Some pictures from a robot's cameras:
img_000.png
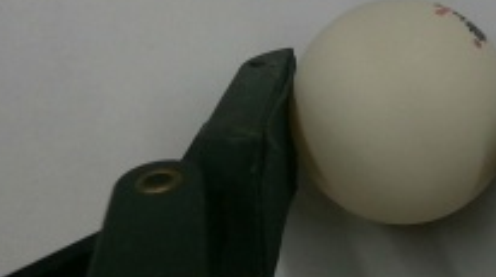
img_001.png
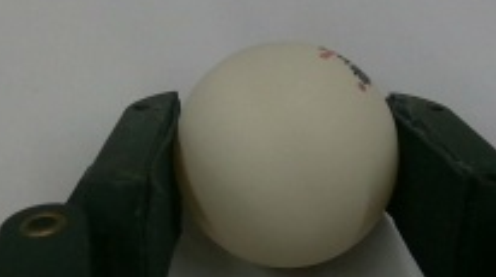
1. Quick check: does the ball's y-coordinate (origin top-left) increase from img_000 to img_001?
yes
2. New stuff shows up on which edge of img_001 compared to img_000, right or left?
right
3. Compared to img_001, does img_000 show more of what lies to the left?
yes
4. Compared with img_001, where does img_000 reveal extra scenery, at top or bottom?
bottom
